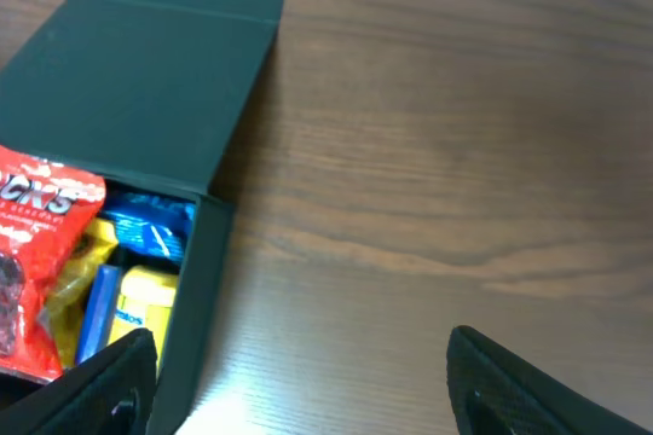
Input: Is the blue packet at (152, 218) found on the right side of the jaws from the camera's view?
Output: no
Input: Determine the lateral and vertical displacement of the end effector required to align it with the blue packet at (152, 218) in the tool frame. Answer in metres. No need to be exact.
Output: 0.11 m left, 0.05 m down
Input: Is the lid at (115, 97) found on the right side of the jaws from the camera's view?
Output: no
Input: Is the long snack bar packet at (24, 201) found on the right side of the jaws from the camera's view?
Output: no
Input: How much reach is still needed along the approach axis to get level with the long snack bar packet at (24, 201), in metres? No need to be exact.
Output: around 0.17 m
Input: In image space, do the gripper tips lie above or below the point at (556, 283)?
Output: below
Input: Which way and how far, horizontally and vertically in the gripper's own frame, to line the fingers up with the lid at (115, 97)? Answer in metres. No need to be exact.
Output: 0.14 m left, 0.03 m up
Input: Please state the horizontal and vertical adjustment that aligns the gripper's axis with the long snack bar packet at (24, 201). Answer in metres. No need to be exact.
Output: 0.19 m left, 0.03 m down
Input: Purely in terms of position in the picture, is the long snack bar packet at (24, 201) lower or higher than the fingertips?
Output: higher
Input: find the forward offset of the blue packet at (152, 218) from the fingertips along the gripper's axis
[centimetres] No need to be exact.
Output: around 20 cm
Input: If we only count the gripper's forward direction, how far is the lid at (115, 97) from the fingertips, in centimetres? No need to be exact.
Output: around 23 cm
